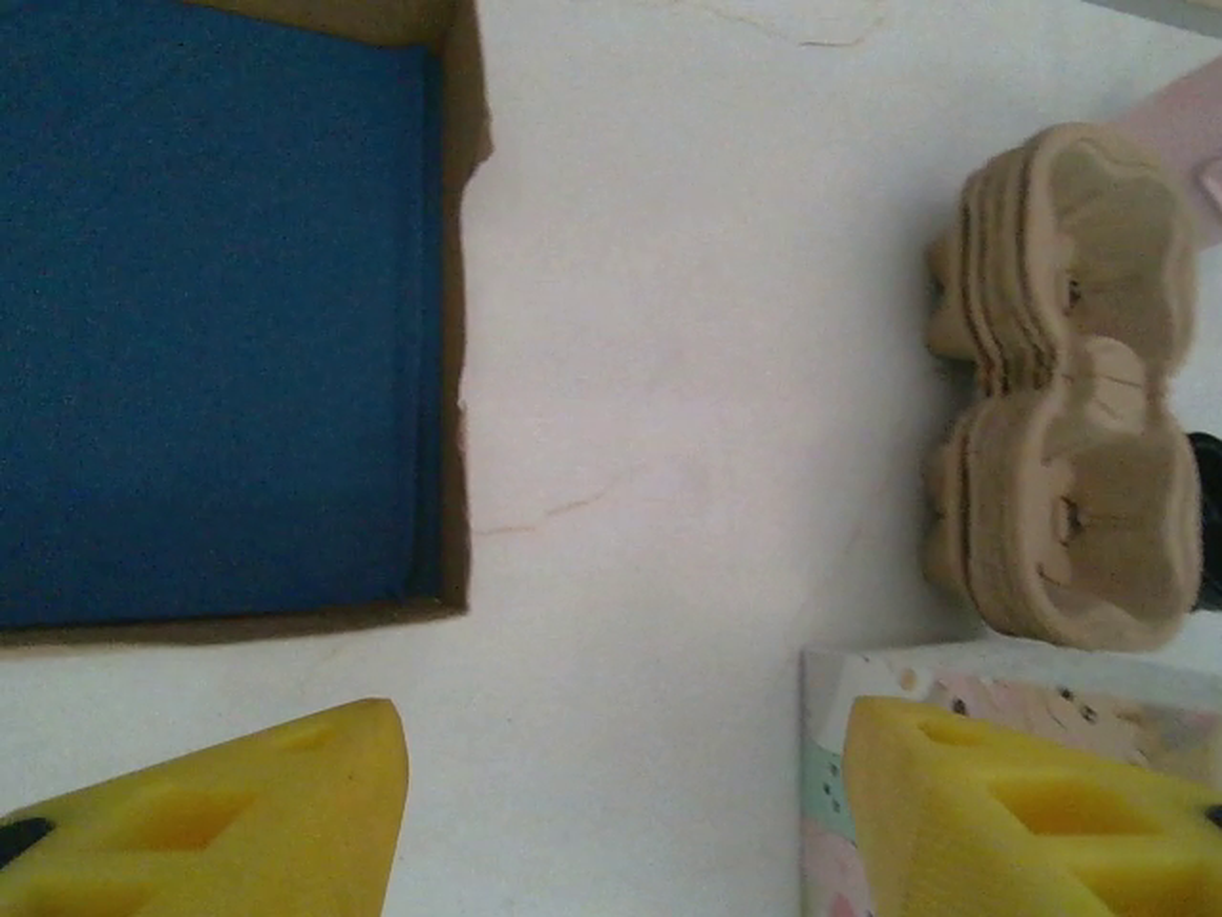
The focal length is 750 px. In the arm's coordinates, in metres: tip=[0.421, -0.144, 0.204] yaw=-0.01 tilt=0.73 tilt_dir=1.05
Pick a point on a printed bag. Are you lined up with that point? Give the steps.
Printed bag: pixel (823, 784)
Going straight down, the gripper lands at: (410, 644)
Error right in the picture ≈ 0.157 m
Error up in the picture ≈ -0.058 m
Picture right, in the arm's axes = (cos(yaw), sin(yaw)) = (cos(-0.01), sin(-0.01)) = (1.000, -0.010)
Picture up, in the arm's axes = (-sin(yaw), cos(yaw)) = (0.010, 1.000)
Move = error right · picture right + error up · picture up = 0.157 · (1.000, -0.010) + (-0.058) · (0.010, 1.000) = (0.156, -0.060) m
New position = tip + move = (0.421, -0.144) + (0.156, -0.060) = (0.577, -0.204) m
Length of the move = √(0.156² + (-0.060)²) = 0.167 m
Lined up (within 0.02 m)? 0.167 ≥ 0.02, so no
